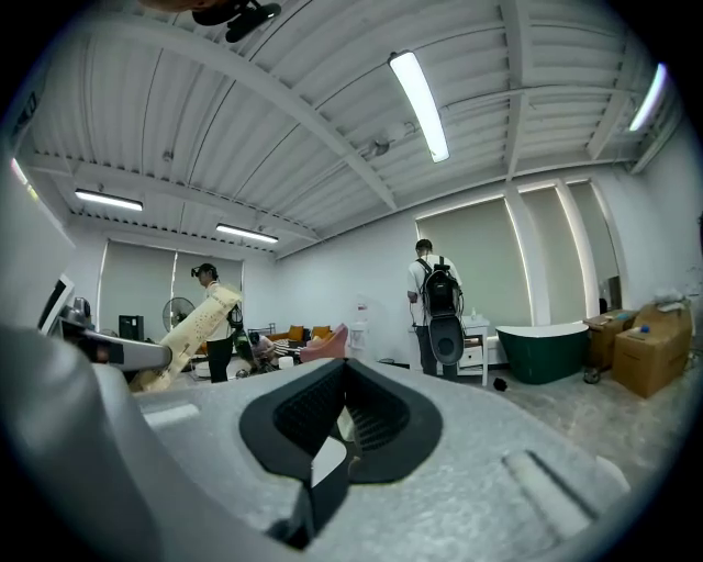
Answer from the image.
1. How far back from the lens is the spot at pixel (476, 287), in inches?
86 in
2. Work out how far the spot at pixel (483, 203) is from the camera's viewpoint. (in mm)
2161 mm
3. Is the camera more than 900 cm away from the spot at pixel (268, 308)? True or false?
false
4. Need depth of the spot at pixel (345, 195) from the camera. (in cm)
256 cm
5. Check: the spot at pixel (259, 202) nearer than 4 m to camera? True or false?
true
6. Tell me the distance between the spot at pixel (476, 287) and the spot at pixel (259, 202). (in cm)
367 cm
